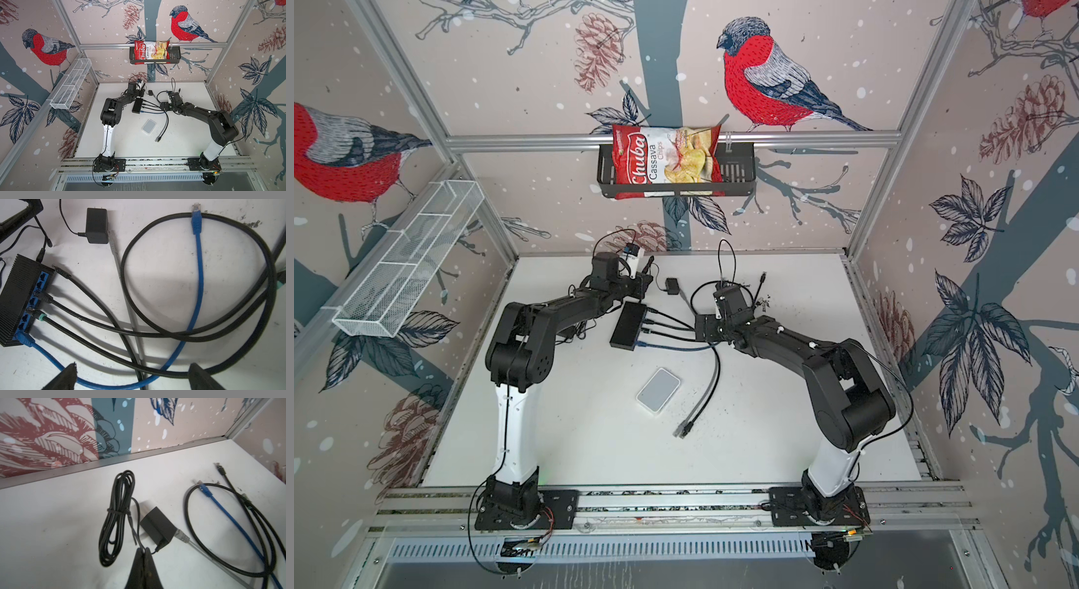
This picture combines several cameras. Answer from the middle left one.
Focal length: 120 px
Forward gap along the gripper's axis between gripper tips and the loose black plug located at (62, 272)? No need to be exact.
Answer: roughly 0.16m
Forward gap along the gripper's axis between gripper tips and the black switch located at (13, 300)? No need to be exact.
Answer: roughly 0.13m
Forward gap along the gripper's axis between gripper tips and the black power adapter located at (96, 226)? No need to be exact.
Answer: roughly 0.17m
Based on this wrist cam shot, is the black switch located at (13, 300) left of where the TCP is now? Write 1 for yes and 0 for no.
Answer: 1
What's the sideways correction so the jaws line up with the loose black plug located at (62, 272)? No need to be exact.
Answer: left by 0.13m
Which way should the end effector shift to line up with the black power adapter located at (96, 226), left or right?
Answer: left
